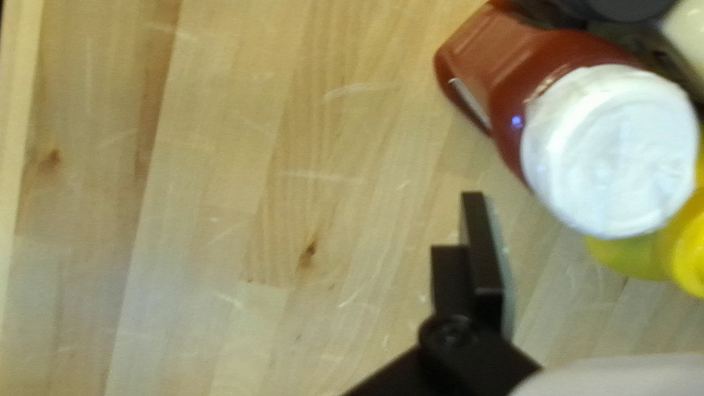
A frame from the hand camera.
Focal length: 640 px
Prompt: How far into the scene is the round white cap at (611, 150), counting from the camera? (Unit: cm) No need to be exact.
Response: Roughly 18 cm from the viewpoint.

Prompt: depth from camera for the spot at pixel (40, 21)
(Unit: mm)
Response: The spot at pixel (40, 21) sits about 304 mm away.

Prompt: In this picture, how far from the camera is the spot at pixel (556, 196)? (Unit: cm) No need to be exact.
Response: Maybe 19 cm.

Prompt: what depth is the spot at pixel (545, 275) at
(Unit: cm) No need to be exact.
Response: Roughly 37 cm from the viewpoint.

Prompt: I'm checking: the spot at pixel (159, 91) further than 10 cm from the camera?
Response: Yes

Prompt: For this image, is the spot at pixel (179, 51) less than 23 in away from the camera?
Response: Yes

